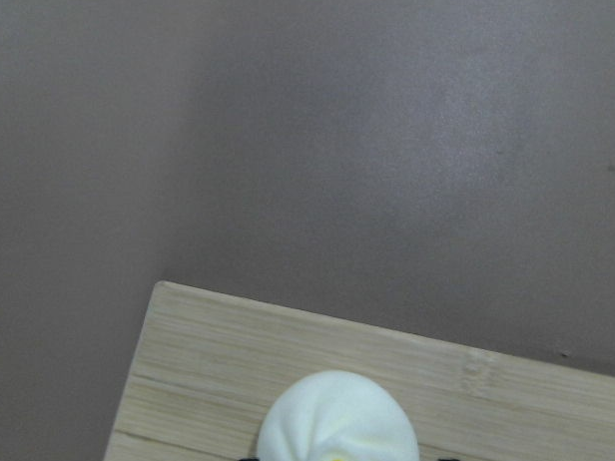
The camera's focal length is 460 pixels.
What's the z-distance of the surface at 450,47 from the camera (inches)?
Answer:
9.7
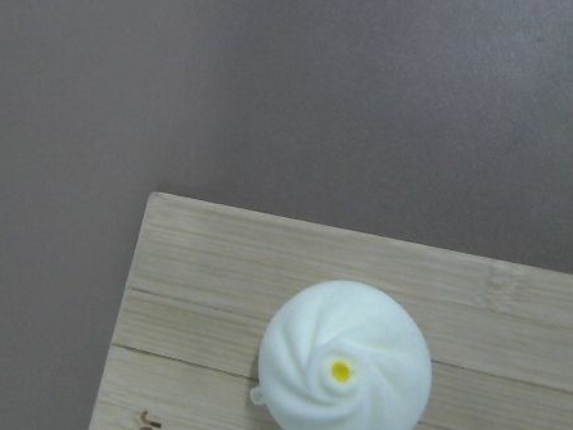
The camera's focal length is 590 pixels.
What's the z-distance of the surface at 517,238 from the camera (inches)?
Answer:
9.6
